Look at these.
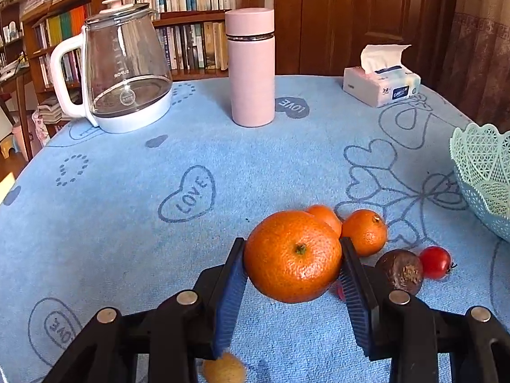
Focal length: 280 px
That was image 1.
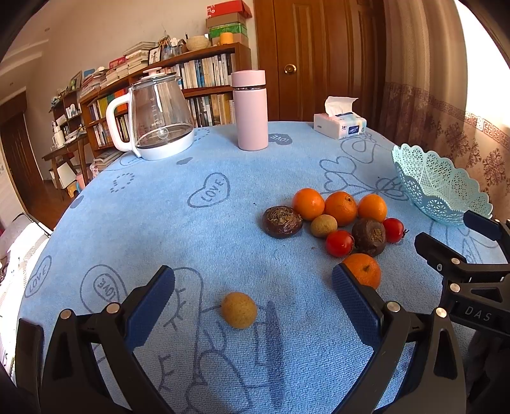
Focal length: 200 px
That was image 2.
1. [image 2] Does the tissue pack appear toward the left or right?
right
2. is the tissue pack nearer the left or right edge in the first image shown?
right
